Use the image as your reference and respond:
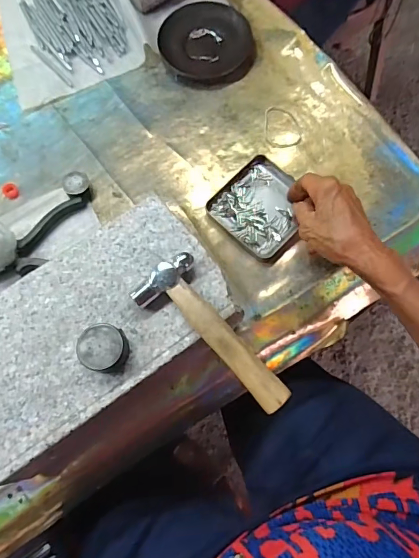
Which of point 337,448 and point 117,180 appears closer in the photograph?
point 337,448

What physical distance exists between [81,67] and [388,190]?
1.375ft

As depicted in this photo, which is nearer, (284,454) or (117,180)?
(284,454)

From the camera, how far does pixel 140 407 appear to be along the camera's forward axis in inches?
16.67

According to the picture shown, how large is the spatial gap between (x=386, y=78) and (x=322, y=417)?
1175 millimetres

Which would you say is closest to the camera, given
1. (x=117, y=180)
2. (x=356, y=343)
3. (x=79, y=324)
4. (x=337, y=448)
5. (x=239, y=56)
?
(x=79, y=324)

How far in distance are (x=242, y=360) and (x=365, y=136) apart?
0.327m

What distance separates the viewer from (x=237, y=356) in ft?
1.079

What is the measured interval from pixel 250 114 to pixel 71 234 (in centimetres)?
26.1

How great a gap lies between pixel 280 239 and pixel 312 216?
0.078m

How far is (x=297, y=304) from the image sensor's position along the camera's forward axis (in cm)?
43.6

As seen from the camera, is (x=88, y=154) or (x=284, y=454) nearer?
(x=284, y=454)

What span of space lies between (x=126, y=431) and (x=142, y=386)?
2.30 inches

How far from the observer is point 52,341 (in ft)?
1.165

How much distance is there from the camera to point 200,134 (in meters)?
0.513

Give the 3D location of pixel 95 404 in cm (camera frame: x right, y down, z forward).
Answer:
(-9.2, 10.2, 33.6)

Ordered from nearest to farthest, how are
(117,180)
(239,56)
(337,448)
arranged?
(337,448) < (117,180) < (239,56)

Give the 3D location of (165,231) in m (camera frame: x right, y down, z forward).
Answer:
(-0.040, -0.044, 0.383)

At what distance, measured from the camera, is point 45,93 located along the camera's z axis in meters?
0.541

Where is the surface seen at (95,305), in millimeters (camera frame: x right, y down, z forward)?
(-100, 24, 364)

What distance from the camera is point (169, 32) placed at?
0.552m

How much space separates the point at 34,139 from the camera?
1.718ft

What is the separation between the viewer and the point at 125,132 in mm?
518
